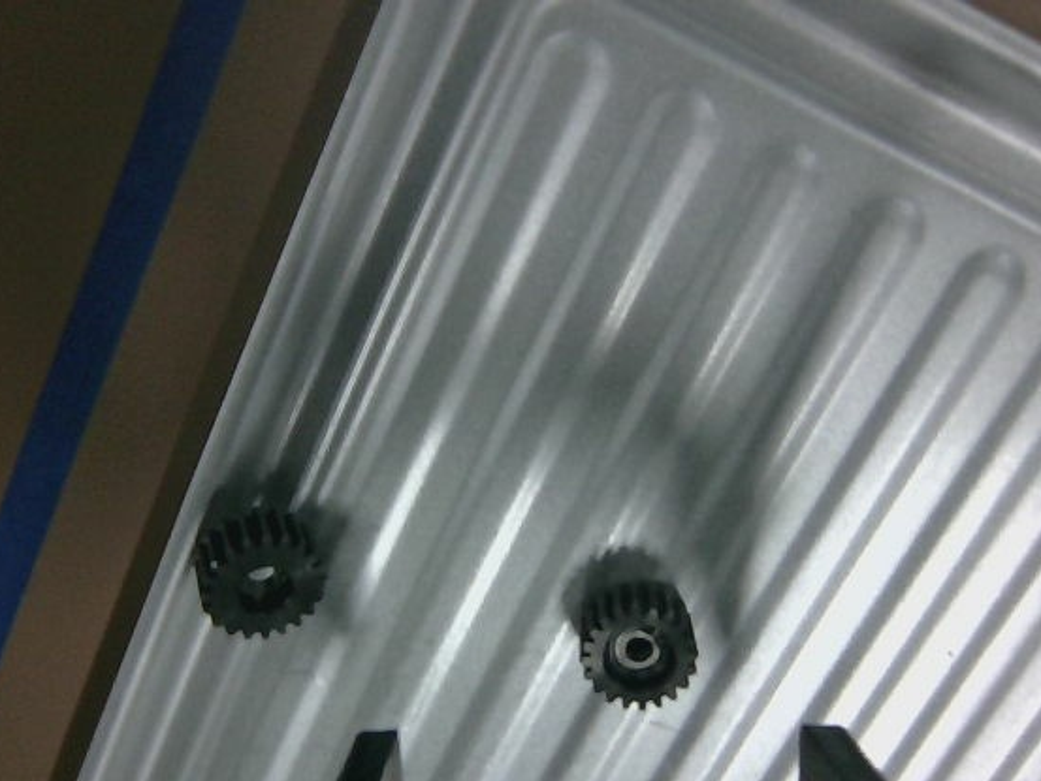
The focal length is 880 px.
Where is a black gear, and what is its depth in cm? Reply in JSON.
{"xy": [258, 569], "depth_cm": 15.6}
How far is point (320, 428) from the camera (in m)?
0.163
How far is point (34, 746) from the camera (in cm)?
18.4
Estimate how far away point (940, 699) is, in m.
0.173
